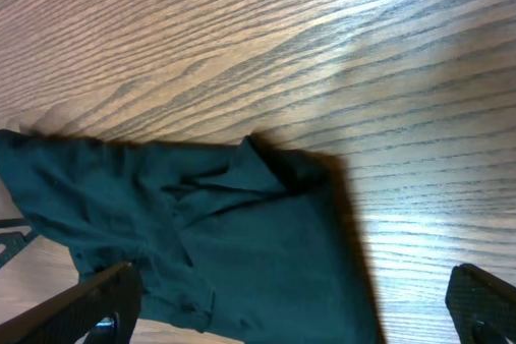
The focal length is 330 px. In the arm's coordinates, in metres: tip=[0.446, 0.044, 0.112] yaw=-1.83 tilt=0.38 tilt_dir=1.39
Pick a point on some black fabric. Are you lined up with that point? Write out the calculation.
Black fabric: pixel (217, 216)
Spot straight below the gripper: (369, 136)
Offset right in the image ≈ -0.097 m
Offset up in the image ≈ -0.067 m
Image right, in the arm's axes = (cos(yaw), sin(yaw)) = (cos(-1.83), sin(-1.83)) = (-0.256, -0.967)
Image up, in the arm's axes = (-sin(yaw), cos(yaw)) = (0.967, -0.256)
Move = offset right × image right + offset up × image up = -0.097 × (-0.256, -0.967) + (-0.067) × (0.967, -0.256) = (-0.040, 0.111) m
Target = tip + move = (0.446, 0.044) + (-0.040, 0.111) = (0.406, 0.155) m
Length of the move = √((-0.040)² + 0.111²) = 0.118 m
Lined up (within 0.02 m)? 0.118 ≥ 0.02, so no
